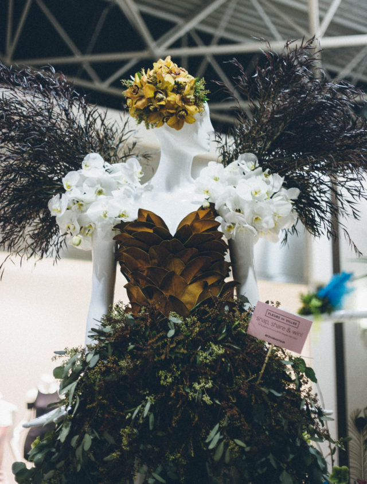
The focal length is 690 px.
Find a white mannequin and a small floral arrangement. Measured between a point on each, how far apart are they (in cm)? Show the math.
White mannequin: pixel (171, 210), depth ~ 184.5 cm
Small floral arrangement: pixel (248, 198), depth ~ 174.4 cm
Difference in the image plane ~ 19.5 cm
Depth difference = 184.5 - 174.4 = 10.1 cm
Distance = sqrt(difference in the image plane**2 + depth difference**2) = sqrt(19.5**2 + 10.1**2) = 22.0 cm
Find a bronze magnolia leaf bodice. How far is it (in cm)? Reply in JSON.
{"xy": [173, 261], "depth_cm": 166.3}
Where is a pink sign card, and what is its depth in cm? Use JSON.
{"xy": [279, 327], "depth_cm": 149.8}
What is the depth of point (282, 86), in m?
1.877
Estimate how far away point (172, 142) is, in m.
1.901
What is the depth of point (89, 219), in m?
1.807
